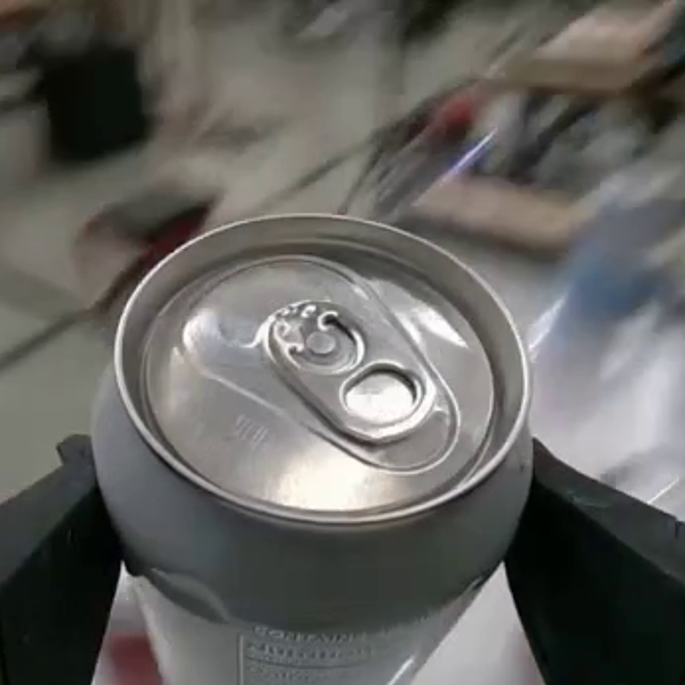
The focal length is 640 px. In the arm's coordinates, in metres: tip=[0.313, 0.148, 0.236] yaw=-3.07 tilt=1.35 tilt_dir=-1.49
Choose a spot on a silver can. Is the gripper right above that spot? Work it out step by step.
Silver can: at (312, 407)
Going straight down, the gripper lands at: (316, 472)
Gap right in the image ≈ -0.002 m
Gap up in the image ≈ -0.018 m (measured parallel to the ground, though from here the point appears above the landing spot)
Image right, in the arm's axes = (cos(yaw), sin(yaw)) = (cos(-3.07), sin(-3.07)) = (-0.997, -0.072)
Image up, in the arm's axes = (-sin(yaw), cos(yaw)) = (0.072, -0.997)
Move = gap right × image right + gap up × image up = -0.002 × (-0.997, -0.072) + (-0.018) × (0.072, -0.997) = (0.001, 0.018) m
Goal = tip + move = (0.313, 0.148) + (0.001, 0.018) = (0.314, 0.166) m
Length of the move = √(0.001² + 0.018²) = 0.018 m
Lined up (within 0.02 m)? 0.018 < 0.02, so yes
